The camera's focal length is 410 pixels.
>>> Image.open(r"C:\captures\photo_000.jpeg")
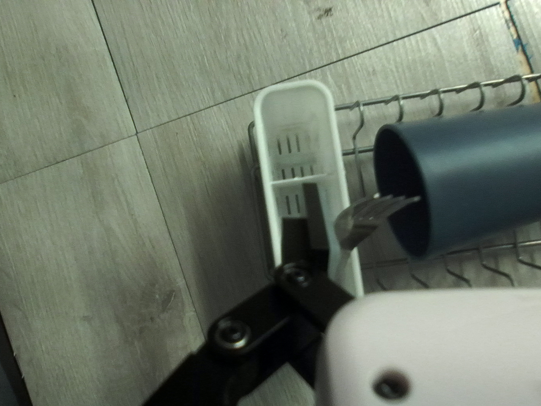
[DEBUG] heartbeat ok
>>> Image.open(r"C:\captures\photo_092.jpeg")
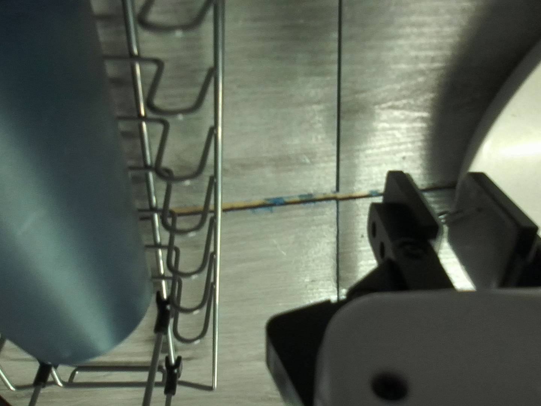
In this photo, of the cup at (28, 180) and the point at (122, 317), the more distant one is the point at (122, 317).
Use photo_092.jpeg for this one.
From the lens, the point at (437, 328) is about 7.3 centimeters away.
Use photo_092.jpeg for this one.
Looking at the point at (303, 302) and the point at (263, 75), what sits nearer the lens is the point at (263, 75).
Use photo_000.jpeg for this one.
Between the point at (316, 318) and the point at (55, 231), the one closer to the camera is the point at (316, 318).
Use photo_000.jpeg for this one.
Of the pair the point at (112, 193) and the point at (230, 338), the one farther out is the point at (112, 193).
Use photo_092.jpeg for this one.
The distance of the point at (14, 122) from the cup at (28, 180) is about 1.9 centimeters.
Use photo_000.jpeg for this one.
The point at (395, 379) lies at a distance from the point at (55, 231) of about 36.0 centimeters.
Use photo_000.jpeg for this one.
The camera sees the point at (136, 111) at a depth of 35.2 centimeters.
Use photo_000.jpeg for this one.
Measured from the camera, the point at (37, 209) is 36.1 centimeters away.
